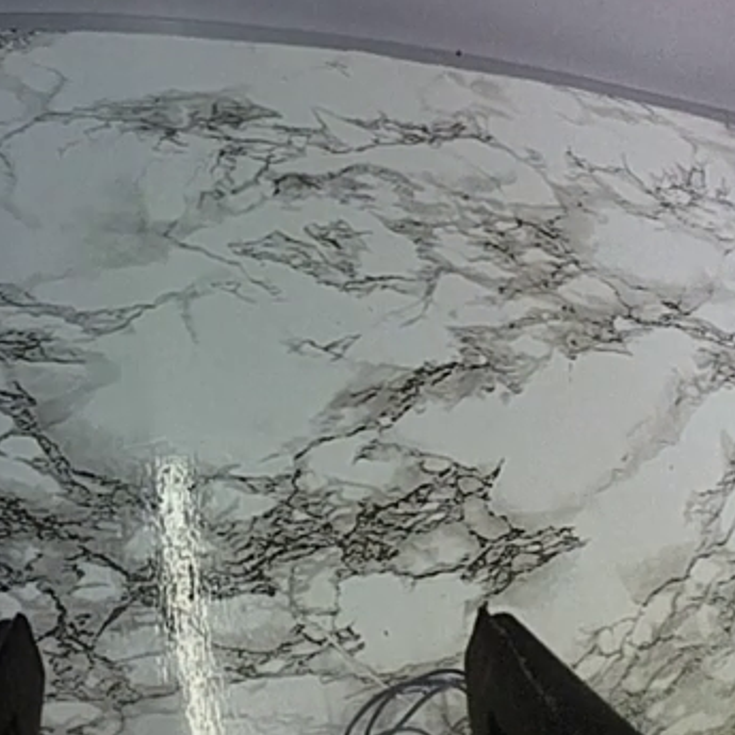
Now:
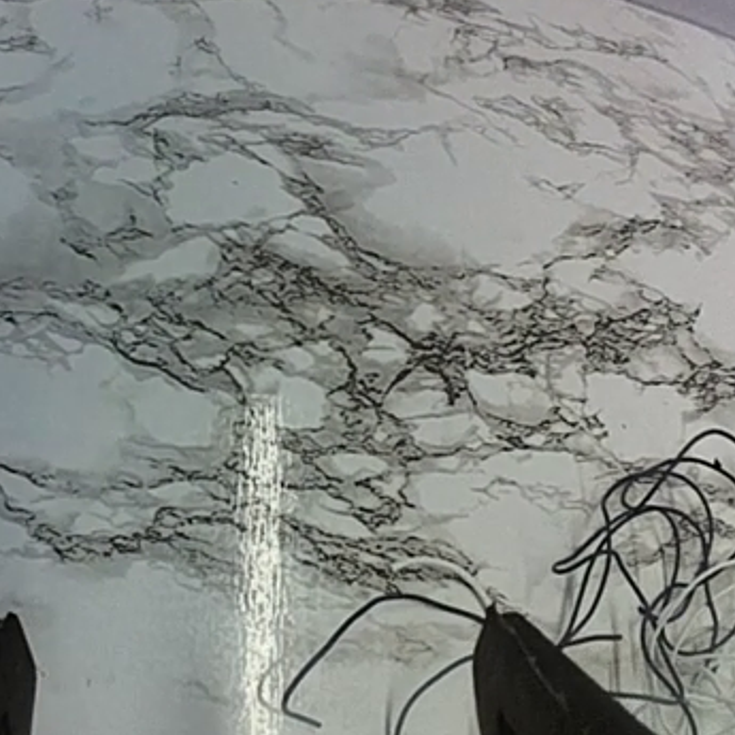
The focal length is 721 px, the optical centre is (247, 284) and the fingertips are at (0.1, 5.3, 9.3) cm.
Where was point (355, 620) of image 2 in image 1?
out of view
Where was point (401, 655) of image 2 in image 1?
out of view
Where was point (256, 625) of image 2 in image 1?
out of view
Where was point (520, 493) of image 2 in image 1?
[253, 725]
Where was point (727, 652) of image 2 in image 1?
out of view
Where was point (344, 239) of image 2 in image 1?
[55, 460]
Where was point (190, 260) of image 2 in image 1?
out of view
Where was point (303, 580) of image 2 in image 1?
out of view
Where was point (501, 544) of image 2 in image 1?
out of view
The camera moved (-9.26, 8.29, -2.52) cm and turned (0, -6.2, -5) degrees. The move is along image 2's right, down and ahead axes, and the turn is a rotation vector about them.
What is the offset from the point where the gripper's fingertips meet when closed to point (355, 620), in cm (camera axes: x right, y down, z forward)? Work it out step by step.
Match in image 1: out of view, so can't triangulate
Estimated depth ≈ 22.3 cm
Right of the camera ≈ 3.6 cm
Down from the camera ≈ 11.3 cm
Offset = (right, down, depth) − fingertips = (3.6, 11.3, 22.3) − (0.1, 5.3, 9.3) = (3.5, 6.0, 13.0) cm
Between the fingers? no
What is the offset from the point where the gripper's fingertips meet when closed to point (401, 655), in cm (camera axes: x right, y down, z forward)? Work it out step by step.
Match in image 1: out of view, so can't triangulate
Estimated depth ≈ 21.9 cm
Right of the camera ≈ 5.2 cm
Down from the camera ≈ 12.6 cm
Offset = (right, down, depth) − fingertips = (5.2, 12.6, 21.9) − (0.1, 5.3, 9.3) = (5.1, 7.3, 12.6) cm
Between the fingers? no
